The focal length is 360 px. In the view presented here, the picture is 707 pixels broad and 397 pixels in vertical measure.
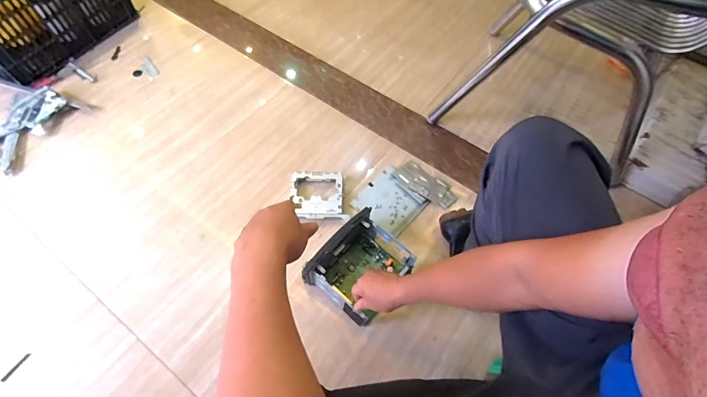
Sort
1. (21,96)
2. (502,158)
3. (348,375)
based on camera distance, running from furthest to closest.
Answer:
1. (21,96)
2. (348,375)
3. (502,158)

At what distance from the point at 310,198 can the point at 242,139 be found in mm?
327

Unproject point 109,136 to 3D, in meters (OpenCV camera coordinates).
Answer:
(-0.705, -0.181, 1.041)

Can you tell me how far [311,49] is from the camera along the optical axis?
1.373 m

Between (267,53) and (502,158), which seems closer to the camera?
(502,158)

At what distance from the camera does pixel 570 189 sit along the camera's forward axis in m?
0.480

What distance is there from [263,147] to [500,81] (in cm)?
89.2

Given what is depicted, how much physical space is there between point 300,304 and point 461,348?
37.8 cm

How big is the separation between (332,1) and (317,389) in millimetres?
1542

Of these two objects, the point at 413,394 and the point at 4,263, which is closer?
the point at 413,394

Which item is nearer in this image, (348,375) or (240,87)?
(348,375)

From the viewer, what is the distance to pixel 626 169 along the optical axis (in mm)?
1041

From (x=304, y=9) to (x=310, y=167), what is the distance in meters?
0.835

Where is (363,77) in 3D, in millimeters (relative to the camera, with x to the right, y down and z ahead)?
(35, -417, 1243)

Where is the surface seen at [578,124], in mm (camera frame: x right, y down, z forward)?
(768, -253, 1229)

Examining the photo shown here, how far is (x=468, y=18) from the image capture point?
4.998 feet

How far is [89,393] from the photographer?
75.2 centimetres

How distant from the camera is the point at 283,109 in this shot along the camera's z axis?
1.149 m

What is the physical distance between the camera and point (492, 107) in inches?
48.23

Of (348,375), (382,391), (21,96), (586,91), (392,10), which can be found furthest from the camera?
(392,10)

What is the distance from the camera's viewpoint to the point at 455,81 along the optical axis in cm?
124.1

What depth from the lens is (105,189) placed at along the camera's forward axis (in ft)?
3.141

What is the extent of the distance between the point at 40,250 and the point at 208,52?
78.9 centimetres
